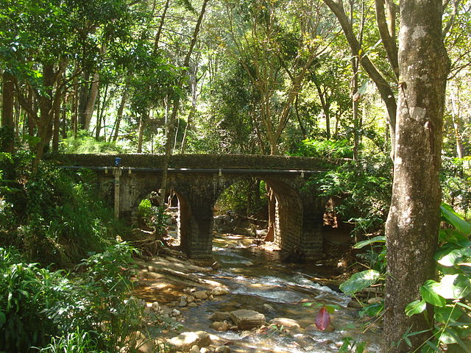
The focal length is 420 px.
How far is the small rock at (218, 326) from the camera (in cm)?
642.6
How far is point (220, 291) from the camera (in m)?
8.562
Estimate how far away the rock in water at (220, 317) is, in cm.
684.0
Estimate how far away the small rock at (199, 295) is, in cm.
801.6
